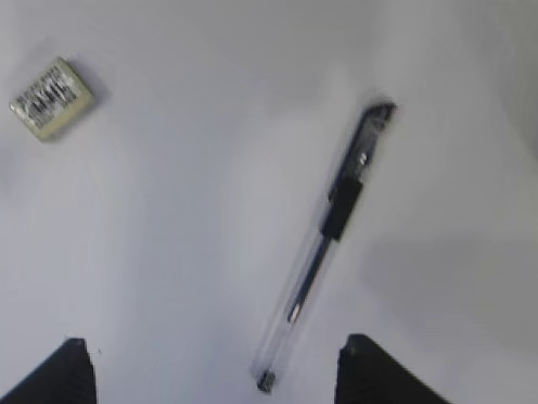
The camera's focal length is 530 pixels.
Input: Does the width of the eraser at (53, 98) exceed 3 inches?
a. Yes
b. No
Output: b.
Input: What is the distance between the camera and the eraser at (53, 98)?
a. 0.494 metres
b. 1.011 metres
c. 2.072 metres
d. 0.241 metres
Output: d.
